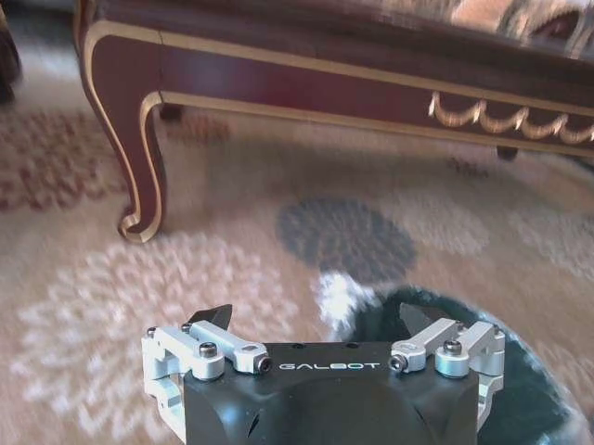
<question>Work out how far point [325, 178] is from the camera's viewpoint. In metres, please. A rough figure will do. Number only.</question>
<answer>1.19</answer>
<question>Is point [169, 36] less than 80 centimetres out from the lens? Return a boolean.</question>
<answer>True</answer>
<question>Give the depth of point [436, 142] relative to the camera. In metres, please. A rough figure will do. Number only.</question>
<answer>1.74</answer>
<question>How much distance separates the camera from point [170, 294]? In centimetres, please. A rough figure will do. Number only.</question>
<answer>67</answer>
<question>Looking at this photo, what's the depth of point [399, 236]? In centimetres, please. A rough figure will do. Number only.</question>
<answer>99</answer>
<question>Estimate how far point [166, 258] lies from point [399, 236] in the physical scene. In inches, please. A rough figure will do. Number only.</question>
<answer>23</answer>
